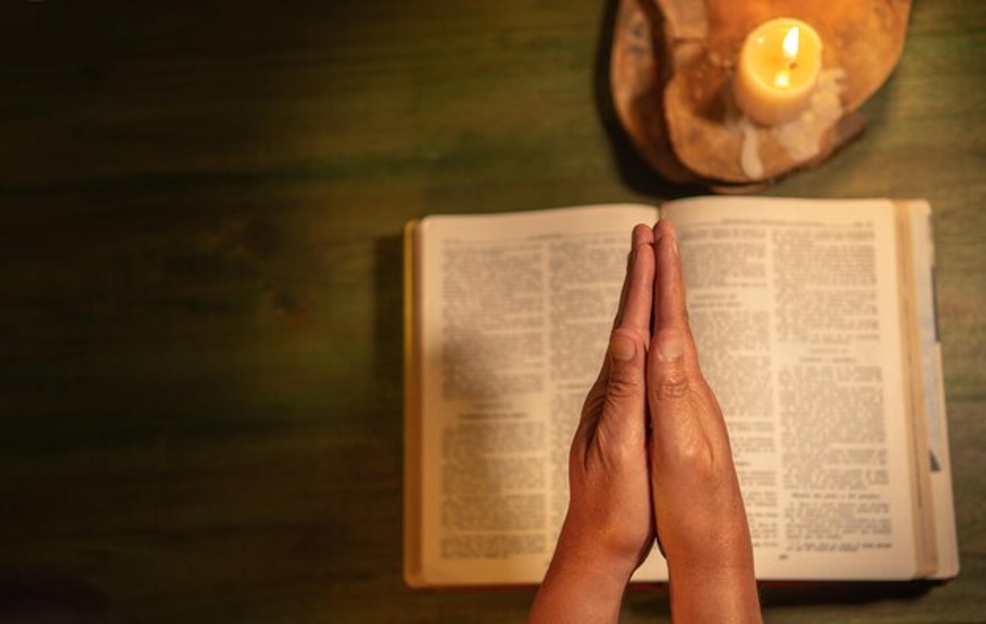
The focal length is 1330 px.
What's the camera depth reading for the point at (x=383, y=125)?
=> 30.8 in.
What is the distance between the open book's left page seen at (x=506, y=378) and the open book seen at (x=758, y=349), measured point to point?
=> 5.5 in.
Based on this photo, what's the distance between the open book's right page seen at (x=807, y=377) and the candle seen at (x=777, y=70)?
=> 6.6 in.
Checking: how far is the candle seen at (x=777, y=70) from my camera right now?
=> 28.1 in.
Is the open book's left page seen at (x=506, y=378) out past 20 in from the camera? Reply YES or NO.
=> YES.
